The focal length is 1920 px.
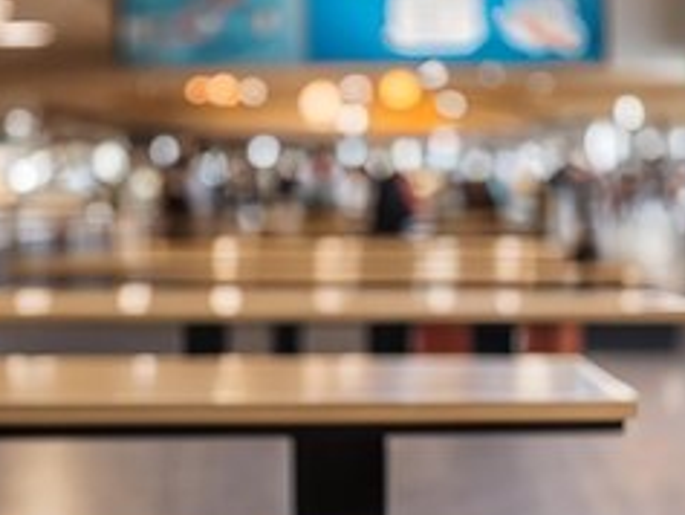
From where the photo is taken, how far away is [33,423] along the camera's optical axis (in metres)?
3.70

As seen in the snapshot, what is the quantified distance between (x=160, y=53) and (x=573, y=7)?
186 inches

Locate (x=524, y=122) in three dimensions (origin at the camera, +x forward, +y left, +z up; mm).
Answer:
(35588, -3385, 2498)

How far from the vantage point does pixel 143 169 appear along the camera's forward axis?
119 ft

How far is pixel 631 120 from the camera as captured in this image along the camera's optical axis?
35.4 metres

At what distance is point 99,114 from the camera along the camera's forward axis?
33.7 metres

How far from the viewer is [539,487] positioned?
686 centimetres

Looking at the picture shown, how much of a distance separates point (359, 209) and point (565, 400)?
86.8 feet

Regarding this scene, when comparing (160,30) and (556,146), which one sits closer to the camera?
(160,30)

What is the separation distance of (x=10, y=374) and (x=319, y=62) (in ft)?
58.5

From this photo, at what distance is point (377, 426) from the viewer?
3.74 metres

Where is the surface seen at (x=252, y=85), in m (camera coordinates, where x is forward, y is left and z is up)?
(26.11, 1.20, 2.32)

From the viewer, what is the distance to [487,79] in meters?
25.2

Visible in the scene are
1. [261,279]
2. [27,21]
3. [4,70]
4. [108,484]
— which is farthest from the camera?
[4,70]

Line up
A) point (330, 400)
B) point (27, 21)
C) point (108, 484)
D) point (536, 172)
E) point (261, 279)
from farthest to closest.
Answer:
point (536, 172) > point (27, 21) > point (261, 279) > point (108, 484) > point (330, 400)

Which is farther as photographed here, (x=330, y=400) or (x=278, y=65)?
(x=278, y=65)

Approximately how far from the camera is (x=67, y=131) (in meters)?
38.0

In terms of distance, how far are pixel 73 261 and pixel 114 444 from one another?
2.53m

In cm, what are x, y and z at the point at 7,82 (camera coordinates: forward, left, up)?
(2743, 471, 245)

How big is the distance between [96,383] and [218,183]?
30.6 m

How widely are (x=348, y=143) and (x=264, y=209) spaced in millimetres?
14242

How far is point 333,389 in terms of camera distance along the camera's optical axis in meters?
4.01
